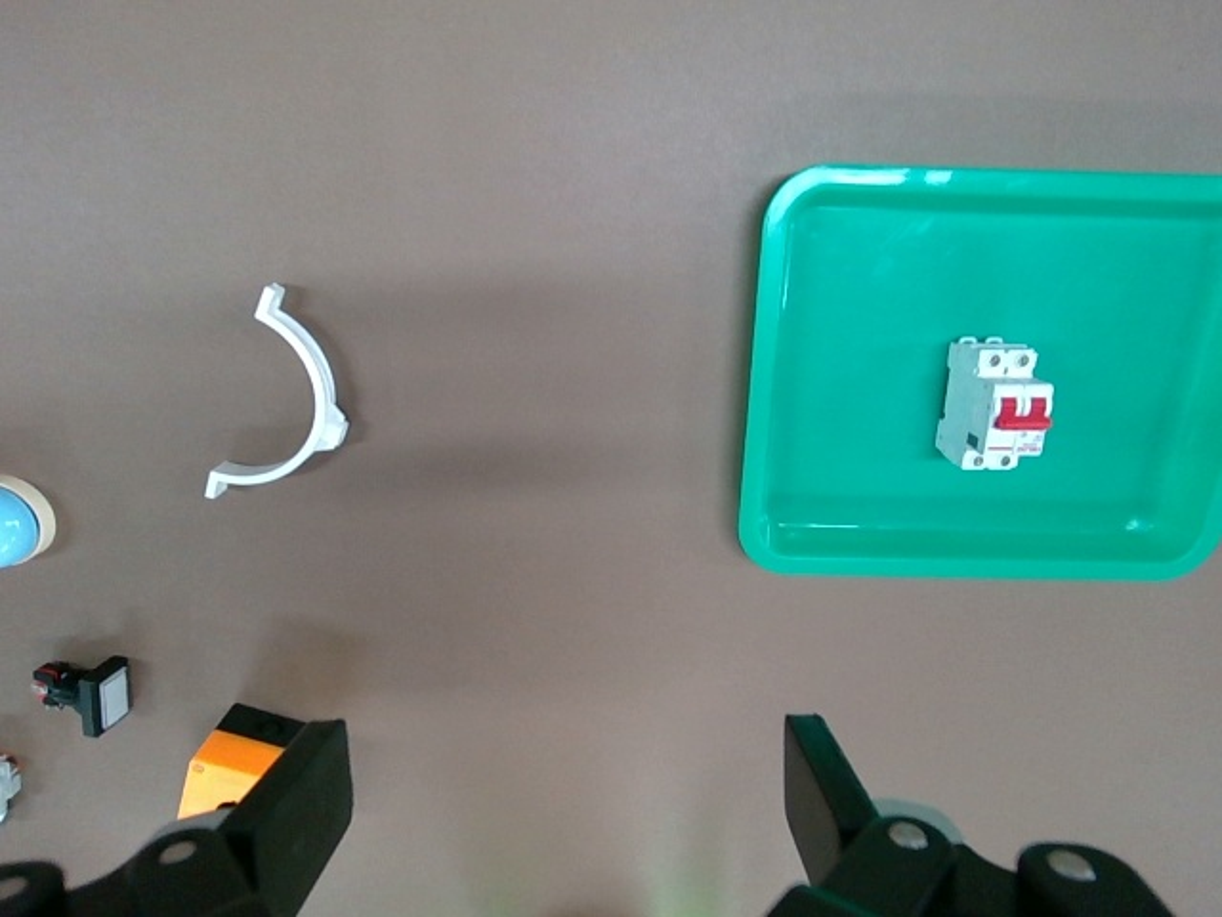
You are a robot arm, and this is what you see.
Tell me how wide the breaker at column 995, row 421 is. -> 64 millimeters
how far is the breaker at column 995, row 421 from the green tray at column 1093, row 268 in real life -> 137 millimeters
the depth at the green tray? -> 471 millimeters
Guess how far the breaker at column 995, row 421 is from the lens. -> 432 millimeters
